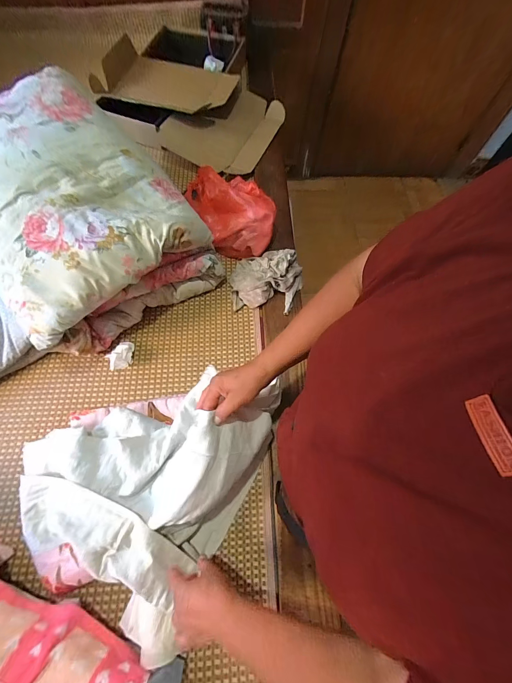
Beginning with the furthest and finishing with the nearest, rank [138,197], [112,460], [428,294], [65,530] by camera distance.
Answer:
[138,197]
[112,460]
[65,530]
[428,294]

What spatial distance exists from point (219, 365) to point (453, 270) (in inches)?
22.23

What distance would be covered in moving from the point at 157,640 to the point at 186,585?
0.165 metres

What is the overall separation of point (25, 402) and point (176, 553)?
1.551ft

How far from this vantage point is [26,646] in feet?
1.397

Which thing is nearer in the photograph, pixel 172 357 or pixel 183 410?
pixel 183 410

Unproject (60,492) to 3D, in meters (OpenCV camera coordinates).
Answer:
(-0.350, 0.270, 0.518)

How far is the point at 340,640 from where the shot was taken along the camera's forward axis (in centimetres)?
27.5

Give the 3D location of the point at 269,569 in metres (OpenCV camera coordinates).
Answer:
(0.025, 0.427, 0.543)

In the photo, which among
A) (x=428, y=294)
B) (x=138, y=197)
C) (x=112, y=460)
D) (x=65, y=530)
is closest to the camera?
(x=428, y=294)

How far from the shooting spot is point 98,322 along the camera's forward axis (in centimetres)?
67.1

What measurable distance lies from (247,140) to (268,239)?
0.624 meters

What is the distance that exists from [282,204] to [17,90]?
69.2cm

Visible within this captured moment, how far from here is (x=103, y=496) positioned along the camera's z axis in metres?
0.506

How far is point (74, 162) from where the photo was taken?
0.590 metres

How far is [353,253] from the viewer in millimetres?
1658

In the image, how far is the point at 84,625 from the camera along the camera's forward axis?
0.472 meters

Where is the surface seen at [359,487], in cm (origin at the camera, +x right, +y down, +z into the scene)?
(7.7, 10.8, 21.5)

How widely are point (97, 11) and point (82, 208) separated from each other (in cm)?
121.3

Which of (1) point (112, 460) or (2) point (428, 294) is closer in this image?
(2) point (428, 294)

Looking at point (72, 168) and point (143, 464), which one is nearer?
point (143, 464)

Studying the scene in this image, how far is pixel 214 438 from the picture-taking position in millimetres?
459

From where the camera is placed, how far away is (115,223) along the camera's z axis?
570 millimetres
